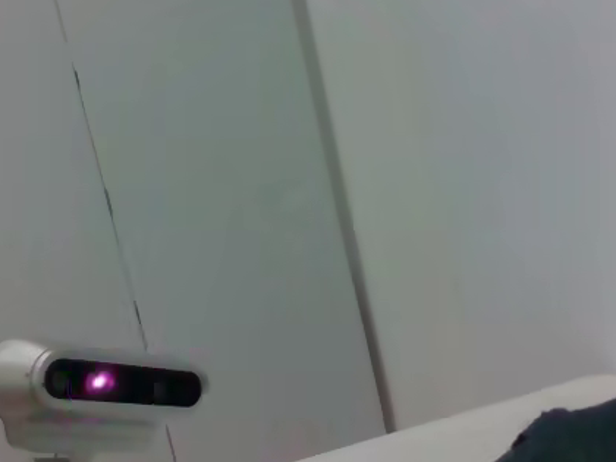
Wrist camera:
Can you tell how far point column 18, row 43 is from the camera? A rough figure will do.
Close to 4 feet.
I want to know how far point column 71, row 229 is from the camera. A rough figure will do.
It's about 4 feet away.
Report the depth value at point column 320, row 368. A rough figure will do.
4 feet.
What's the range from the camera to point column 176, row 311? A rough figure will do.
Depth: 4 feet.
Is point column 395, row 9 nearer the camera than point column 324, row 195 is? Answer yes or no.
Yes.
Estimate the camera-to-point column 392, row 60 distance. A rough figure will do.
Depth: 3 feet.
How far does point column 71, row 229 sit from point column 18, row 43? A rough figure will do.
Best guess: 1 foot.
